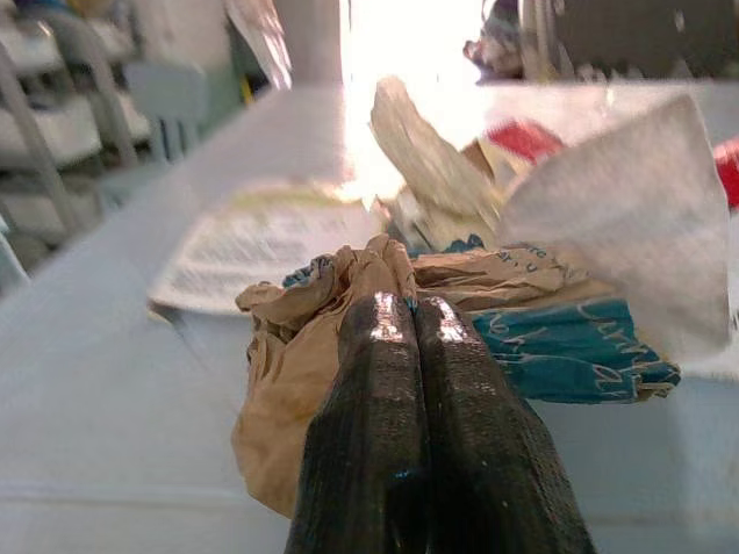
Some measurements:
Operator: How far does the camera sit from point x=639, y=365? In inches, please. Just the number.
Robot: 4.2
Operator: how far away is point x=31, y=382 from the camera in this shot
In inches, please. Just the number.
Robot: 7.4
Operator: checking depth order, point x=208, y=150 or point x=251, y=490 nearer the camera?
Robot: point x=251, y=490
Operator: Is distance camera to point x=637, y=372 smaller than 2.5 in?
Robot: nope
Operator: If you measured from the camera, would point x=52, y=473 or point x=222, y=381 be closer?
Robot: point x=52, y=473
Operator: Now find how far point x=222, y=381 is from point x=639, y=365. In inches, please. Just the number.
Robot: 5.7
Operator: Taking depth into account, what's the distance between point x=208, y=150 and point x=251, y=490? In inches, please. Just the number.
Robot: 16.6
